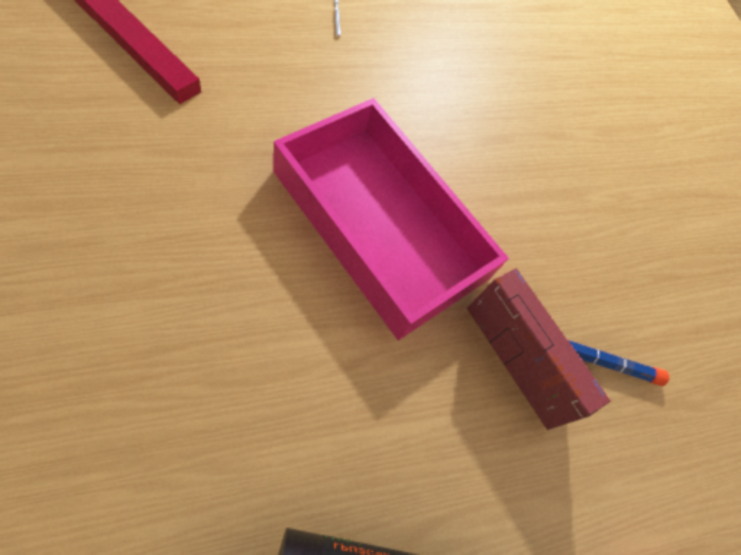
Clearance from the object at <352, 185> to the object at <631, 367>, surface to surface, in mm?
38
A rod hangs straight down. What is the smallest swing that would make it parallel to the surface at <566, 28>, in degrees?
90
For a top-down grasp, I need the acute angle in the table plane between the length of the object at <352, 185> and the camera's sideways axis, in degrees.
54
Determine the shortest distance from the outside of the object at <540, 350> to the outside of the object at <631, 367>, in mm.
5
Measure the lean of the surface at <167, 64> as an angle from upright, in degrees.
90
